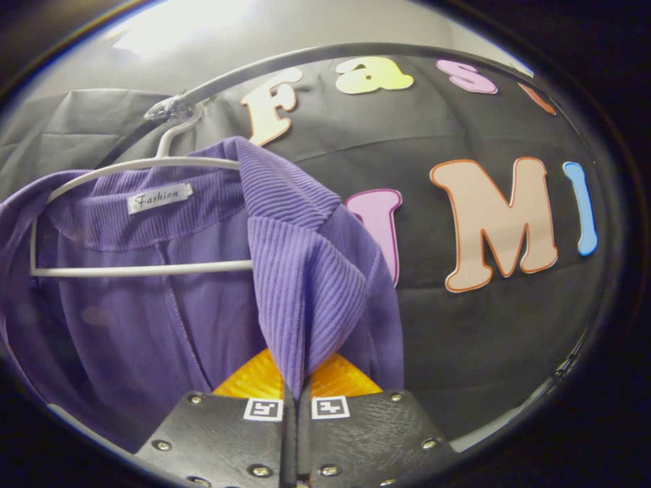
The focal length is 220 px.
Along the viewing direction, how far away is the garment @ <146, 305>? ~11.1 centimetres
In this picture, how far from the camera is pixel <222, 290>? ~13.7 centimetres
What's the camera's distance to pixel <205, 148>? ~14.9 centimetres
